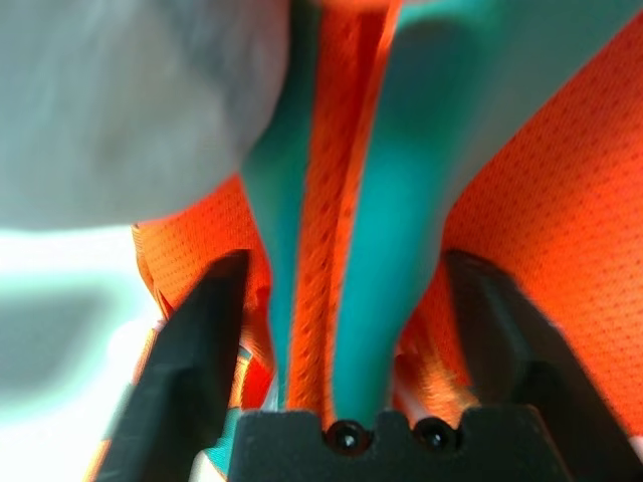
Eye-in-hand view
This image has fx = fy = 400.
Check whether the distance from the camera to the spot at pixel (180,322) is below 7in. yes
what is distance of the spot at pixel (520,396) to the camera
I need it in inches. around 3.1in
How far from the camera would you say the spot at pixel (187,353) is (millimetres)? around 75mm
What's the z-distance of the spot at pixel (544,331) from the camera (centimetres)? around 8.1cm
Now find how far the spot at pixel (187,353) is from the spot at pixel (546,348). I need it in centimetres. around 7.0cm
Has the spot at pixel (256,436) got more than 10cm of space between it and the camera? no
